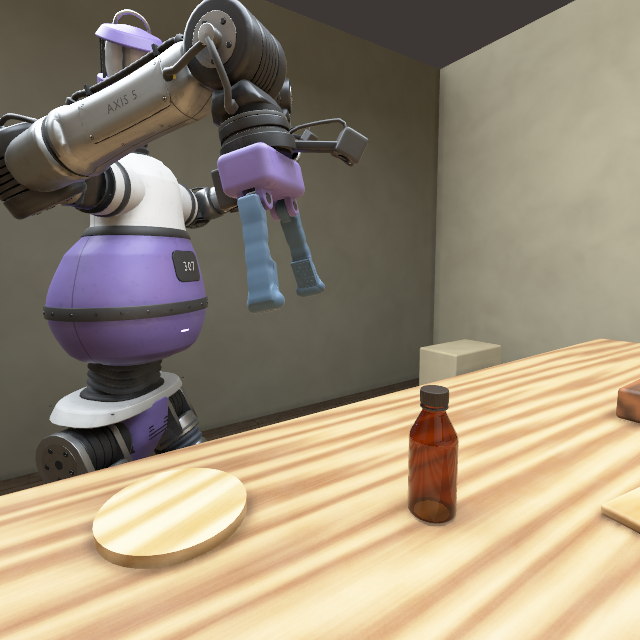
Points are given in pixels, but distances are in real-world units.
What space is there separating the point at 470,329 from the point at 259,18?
2.629 m

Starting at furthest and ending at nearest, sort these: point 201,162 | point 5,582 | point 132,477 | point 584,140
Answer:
point 584,140 → point 201,162 → point 132,477 → point 5,582

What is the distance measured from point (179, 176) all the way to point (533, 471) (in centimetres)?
223.4

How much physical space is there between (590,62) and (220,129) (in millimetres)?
3018

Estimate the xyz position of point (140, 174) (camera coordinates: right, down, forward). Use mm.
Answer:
(-418, -339, 921)

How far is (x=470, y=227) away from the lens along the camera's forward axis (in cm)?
316.8

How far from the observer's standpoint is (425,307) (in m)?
3.482

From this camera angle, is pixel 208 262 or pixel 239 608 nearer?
pixel 239 608

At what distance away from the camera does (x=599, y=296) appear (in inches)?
96.96

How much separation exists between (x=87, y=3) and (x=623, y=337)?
11.146ft

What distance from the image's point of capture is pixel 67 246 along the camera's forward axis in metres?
1.963

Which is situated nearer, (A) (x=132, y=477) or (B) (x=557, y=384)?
(A) (x=132, y=477)

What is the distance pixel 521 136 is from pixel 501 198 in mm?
422

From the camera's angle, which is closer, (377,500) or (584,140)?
(377,500)

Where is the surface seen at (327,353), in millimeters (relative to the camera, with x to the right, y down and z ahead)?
(56, 249, 2934)

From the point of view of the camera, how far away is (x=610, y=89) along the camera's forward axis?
2.321m

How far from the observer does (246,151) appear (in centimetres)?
31.6

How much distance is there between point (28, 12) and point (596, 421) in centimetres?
263.5

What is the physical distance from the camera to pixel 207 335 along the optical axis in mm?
2409

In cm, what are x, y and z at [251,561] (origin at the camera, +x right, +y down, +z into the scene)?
(-6.9, 24.3, 39.8)

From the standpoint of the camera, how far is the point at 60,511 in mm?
484

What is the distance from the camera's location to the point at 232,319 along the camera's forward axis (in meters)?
2.488

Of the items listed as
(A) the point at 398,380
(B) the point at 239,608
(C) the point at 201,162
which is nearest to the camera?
(B) the point at 239,608
